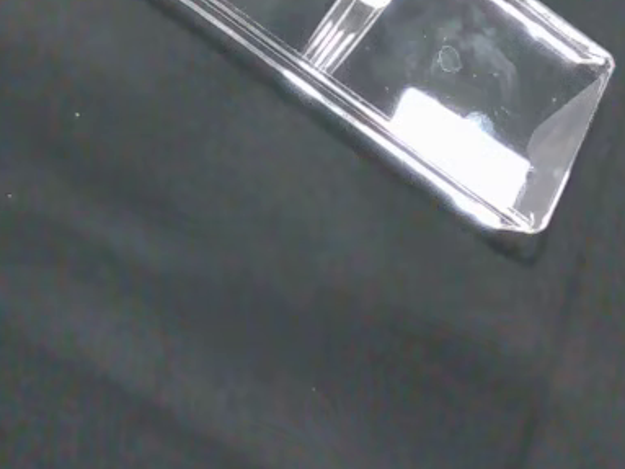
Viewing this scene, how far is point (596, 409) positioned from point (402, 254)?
3.31 inches

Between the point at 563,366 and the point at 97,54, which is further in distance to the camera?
the point at 563,366

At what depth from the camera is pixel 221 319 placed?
29.9 centimetres

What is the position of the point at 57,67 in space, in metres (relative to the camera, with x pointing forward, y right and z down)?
(0.306, -0.079, -0.052)

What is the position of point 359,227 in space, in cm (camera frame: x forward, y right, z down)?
(32.9, 1.6, -0.2)

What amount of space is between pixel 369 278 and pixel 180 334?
0.067m

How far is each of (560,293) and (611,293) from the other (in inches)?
0.86

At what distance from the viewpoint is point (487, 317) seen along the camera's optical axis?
0.336 m

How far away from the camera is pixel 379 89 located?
349 mm

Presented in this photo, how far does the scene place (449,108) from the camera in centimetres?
35.8

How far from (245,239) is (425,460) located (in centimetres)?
8.7

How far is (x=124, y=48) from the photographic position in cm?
31.7

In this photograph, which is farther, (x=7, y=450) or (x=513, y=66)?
(x=513, y=66)

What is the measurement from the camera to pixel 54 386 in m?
0.273

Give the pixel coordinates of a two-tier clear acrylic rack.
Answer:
(462, 128)

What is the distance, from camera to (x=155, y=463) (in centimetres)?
27.7

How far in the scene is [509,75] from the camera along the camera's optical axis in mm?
375
